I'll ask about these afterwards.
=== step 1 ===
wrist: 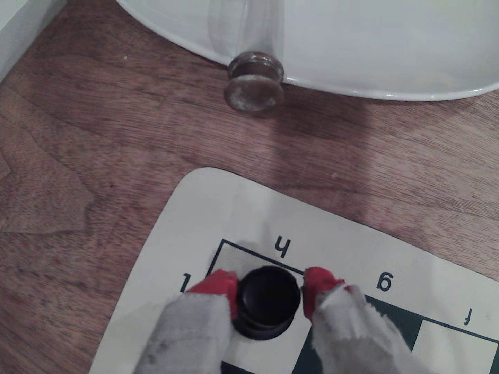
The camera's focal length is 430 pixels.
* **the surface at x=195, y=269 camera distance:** 137 mm
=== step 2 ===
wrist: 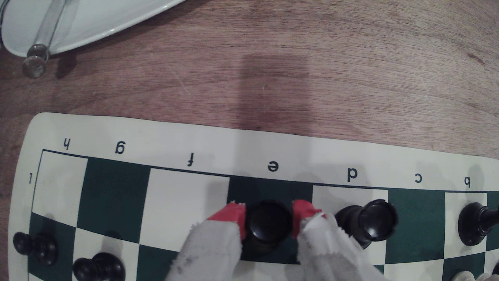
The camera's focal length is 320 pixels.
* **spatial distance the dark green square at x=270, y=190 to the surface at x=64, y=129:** 117 mm
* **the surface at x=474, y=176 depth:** 146 mm
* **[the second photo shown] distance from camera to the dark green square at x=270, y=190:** 140 mm
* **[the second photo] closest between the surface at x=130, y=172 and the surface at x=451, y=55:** the surface at x=130, y=172
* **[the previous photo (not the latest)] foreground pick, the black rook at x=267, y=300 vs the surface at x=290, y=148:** the black rook at x=267, y=300
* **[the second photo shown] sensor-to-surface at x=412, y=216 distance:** 138 mm
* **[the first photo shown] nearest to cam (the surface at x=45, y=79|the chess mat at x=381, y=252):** the chess mat at x=381, y=252
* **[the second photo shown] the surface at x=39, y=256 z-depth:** 111 mm
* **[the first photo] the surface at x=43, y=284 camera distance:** 134 mm
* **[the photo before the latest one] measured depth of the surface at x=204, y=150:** 155 mm
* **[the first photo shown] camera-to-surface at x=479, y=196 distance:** 150 mm
